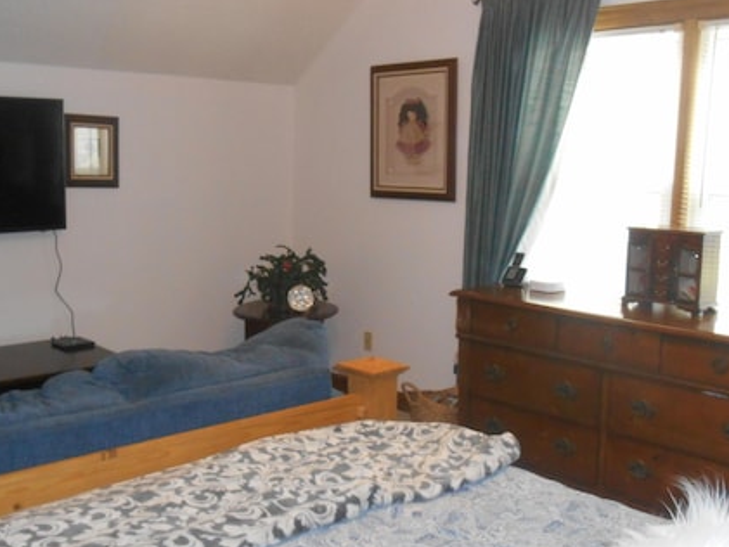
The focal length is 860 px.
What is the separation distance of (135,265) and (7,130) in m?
1.07

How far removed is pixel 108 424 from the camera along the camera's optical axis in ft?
7.17

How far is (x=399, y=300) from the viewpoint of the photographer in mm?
5106

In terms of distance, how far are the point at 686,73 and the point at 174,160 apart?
289 cm

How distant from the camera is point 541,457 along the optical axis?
3685mm

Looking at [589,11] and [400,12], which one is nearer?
[589,11]

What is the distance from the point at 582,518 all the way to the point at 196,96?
156 inches

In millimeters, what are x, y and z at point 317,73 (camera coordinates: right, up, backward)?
(-298, 1272, -5508)

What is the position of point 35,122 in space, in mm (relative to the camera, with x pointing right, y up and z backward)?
(-1687, 776, -4416)

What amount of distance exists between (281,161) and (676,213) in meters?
2.74

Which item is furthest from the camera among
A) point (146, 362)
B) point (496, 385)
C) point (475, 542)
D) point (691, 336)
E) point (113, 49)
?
point (113, 49)

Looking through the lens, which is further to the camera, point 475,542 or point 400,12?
point 400,12

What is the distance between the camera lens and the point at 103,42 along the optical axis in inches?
179

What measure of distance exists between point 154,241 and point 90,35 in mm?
1233

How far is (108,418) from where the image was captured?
2.19 m

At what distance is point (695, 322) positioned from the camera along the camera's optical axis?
10.6 feet

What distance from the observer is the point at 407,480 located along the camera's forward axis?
2.05 meters

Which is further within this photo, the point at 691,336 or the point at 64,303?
the point at 64,303

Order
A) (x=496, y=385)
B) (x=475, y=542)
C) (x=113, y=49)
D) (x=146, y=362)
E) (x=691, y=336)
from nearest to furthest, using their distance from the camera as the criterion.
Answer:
(x=475, y=542) < (x=146, y=362) < (x=691, y=336) < (x=496, y=385) < (x=113, y=49)

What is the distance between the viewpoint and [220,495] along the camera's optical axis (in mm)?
1924

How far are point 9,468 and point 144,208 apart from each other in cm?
314

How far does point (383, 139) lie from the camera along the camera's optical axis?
5085 mm

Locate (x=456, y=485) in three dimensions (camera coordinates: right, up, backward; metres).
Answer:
(0.22, -0.51, -2.07)
